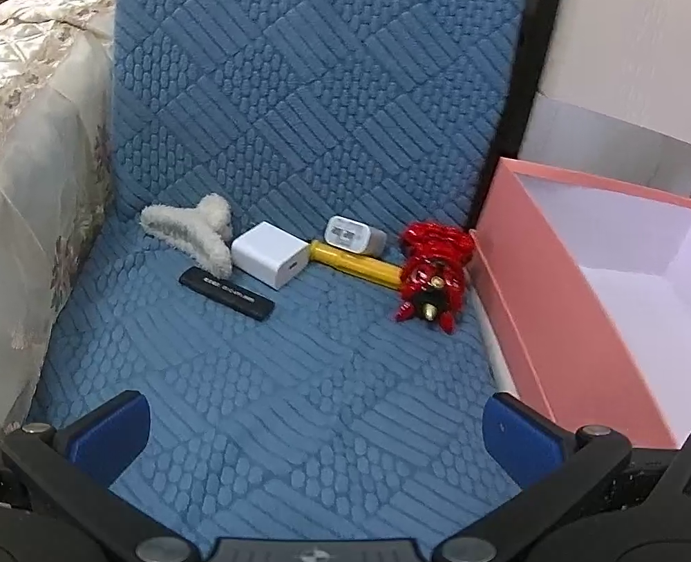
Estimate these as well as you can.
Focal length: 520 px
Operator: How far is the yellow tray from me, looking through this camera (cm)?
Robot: not visible
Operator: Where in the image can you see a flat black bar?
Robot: (x=226, y=296)
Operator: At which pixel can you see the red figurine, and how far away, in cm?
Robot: (x=432, y=268), 43.6 cm
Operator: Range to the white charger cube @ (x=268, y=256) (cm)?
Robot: 43.8 cm
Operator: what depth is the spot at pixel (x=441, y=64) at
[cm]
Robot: 42.1 cm
